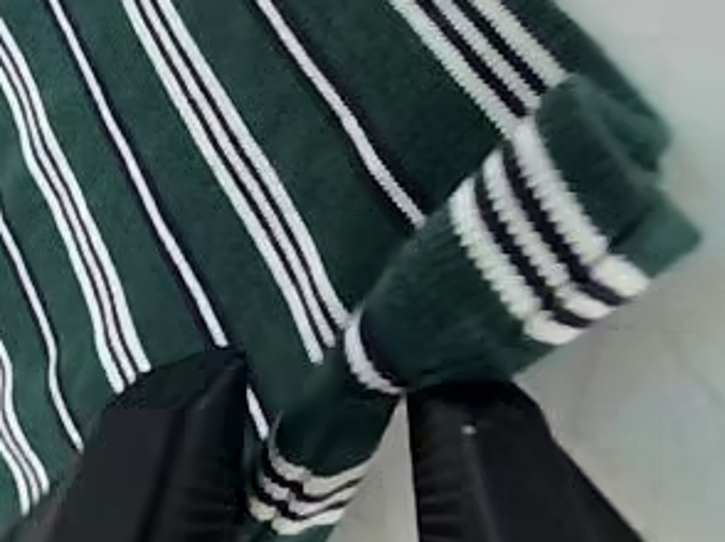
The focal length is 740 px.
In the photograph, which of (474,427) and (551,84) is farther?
(551,84)

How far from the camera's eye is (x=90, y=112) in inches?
5.98

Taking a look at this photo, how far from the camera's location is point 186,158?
132 millimetres

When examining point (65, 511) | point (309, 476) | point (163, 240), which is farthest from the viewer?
point (163, 240)

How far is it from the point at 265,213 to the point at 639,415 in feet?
0.204

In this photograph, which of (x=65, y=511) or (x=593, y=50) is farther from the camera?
(x=593, y=50)

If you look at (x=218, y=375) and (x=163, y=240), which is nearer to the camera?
(x=218, y=375)

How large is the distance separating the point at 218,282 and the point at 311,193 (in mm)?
23

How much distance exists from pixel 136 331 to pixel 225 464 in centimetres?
6.6

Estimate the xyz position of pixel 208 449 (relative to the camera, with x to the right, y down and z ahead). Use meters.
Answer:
(-0.015, 0.017, 0.070)

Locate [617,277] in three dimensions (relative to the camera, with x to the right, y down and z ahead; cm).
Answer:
(2.5, 0.1, 7.3)

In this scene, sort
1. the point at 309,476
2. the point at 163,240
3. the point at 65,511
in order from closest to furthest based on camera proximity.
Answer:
the point at 65,511
the point at 309,476
the point at 163,240

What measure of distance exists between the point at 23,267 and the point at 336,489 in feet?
0.343

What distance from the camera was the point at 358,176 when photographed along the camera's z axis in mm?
106

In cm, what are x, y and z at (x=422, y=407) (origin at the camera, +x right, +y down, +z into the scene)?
(0.6, 1.4, 7.5)

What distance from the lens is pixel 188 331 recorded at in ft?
0.405

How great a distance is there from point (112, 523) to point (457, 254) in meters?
0.041

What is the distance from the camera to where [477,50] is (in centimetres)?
9.9

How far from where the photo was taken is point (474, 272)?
2.97 inches

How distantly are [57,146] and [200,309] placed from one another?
60 mm

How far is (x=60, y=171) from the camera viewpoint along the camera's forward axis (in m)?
0.156

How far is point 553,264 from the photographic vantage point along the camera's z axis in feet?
0.240

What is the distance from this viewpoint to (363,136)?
0.107 metres
